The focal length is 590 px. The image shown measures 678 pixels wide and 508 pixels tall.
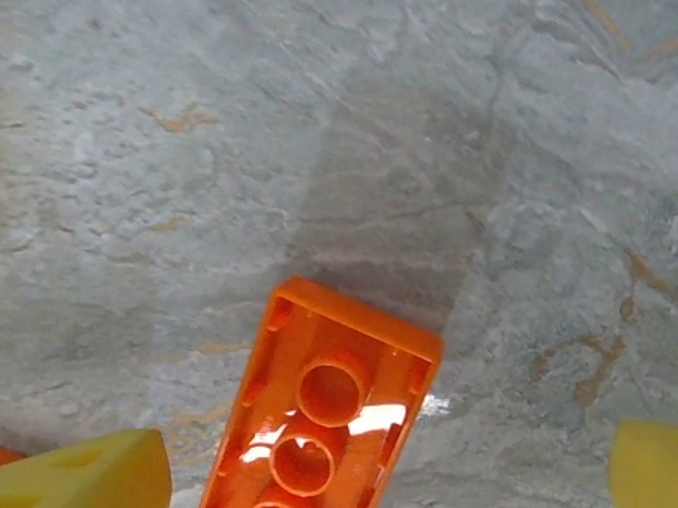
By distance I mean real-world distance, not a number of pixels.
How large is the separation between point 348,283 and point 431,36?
4.8cm

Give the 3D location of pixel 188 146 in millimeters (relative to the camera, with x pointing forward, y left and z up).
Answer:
(117, 30, 21)

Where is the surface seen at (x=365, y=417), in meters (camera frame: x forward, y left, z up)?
(0.115, -0.005, -0.032)

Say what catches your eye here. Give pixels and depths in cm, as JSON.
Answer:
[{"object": "orange lego", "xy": [314, 442], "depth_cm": 11.3}]

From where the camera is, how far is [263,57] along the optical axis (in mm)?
109

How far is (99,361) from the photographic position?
134mm

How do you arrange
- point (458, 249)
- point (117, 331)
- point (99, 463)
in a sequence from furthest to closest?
1. point (117, 331)
2. point (458, 249)
3. point (99, 463)

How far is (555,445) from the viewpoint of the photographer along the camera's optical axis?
11.1cm

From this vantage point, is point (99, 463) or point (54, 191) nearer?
point (99, 463)

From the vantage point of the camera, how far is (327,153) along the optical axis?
0.362ft

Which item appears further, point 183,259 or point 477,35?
point 183,259

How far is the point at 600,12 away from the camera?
3.65 inches

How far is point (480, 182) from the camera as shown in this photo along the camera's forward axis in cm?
10.4

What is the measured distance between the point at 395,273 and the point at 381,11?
0.05 metres

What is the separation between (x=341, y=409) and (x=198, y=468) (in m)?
0.04

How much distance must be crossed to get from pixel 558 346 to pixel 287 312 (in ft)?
0.17

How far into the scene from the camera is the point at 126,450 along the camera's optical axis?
0.09m

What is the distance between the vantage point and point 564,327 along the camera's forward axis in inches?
4.15
